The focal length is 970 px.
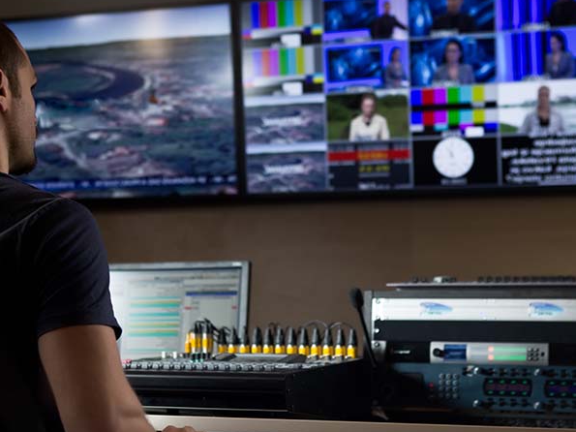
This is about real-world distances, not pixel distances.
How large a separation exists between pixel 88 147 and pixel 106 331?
2.29 m

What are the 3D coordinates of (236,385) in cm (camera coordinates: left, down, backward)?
(10, 34, -196)

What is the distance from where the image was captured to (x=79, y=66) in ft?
11.3

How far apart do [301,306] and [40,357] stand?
2.09 meters

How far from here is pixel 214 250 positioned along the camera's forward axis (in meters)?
3.35

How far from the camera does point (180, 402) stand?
203cm

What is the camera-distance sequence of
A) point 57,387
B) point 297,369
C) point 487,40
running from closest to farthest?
point 57,387, point 297,369, point 487,40

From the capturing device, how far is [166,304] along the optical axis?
2.64m

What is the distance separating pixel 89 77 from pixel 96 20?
0.20 meters

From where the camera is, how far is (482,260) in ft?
10.3

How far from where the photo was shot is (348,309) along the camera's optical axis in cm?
321

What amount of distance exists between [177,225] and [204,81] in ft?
1.66

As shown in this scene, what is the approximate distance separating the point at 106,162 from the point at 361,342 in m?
1.09

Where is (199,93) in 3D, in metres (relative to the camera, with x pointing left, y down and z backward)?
(0.30, -0.42, -3.33)

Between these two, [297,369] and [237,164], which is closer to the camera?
[297,369]

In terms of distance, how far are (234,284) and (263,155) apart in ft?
2.53

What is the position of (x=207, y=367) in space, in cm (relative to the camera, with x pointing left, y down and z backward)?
(17, 32, -203)

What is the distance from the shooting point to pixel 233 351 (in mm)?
2426

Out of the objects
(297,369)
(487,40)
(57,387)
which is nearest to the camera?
(57,387)

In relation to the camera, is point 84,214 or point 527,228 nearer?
point 84,214

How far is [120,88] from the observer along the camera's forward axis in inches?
134

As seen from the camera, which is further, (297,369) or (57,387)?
(297,369)

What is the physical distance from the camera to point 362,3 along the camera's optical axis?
3189 millimetres
